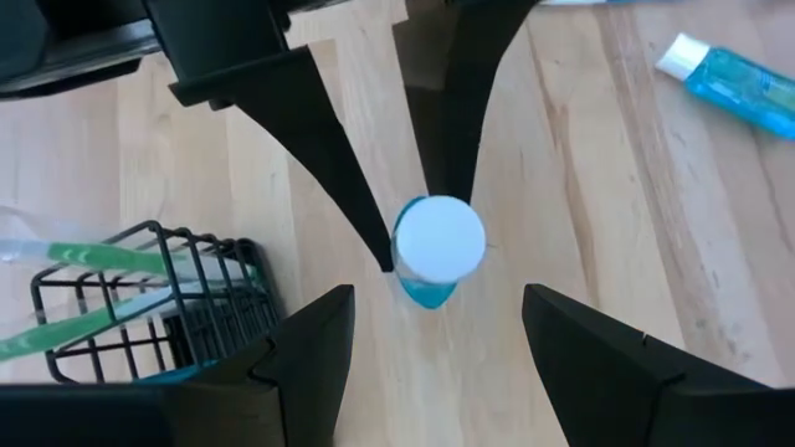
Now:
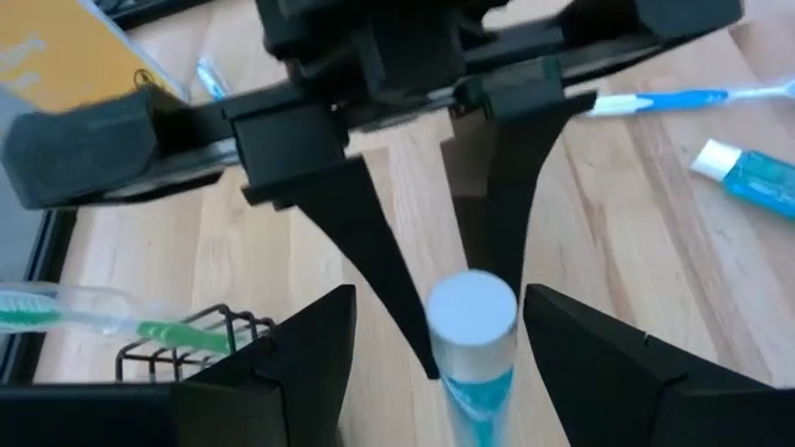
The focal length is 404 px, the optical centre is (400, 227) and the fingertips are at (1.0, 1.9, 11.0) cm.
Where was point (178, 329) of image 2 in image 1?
[101, 251]
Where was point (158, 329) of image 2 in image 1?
[75, 252]
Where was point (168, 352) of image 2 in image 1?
[94, 275]
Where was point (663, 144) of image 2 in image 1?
[632, 41]
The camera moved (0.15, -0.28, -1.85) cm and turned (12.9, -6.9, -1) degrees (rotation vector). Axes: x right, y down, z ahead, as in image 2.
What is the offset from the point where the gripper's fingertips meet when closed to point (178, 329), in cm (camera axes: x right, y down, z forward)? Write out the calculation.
In image 1: (101, 251)
Lens distortion: small
With the camera's turn undone = (101, 251) rotated by (-12.9, 6.9, 1) degrees = (160, 335)
Shift in x = 160 − 178 = -18 px
Pixels from centre = 160 − 400 = -240 px
Depth = (focal length × move right − pixels from centre × move ahead) / shift = (404 × 0.15 − (-240) × (-1.85)) / (-18) = (60.6 − 444) / (-18) = -383.4 / (-18) = 21.3 cm
Right of the camera ≈ -11.9 cm
Down from the camera ≈ 5.5 cm
Offset = (right, down, depth) − fingertips = (-11.9, 5.5, 21.3) − (1.0, 1.9, 11.0) = (-12.9, 3.6, 10.3) cm
Would the fingertips close on that exact spot? no
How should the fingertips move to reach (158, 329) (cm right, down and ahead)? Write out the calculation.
In image 1: (75, 252)
Lens distortion: small
With the camera's turn undone = (75, 252) rotated by (-12.9, 6.9, 1) degrees = (137, 335)
Shift in x = 137 − 158 = -21 px
Pixels from centre = 137 − 400 = -263 px
Depth = (focal length × move right − pixels from centre × move ahead) / shift = (404 × 0.15 − (-263) × (-1.85)) / (-21) = (60.6 − 486.55) / (-21) = -425.95 / (-21) = 20.3 cm
Right of the camera ≈ -12.3 cm
Down from the camera ≈ 5.2 cm
Offset = (right, down, depth) − fingertips = (-12.3, 5.2, 20.3) − (1.0, 1.9, 11.0) = (-13.3, 3.3, 9.3) cm
Would the fingertips close on that exact spot? no
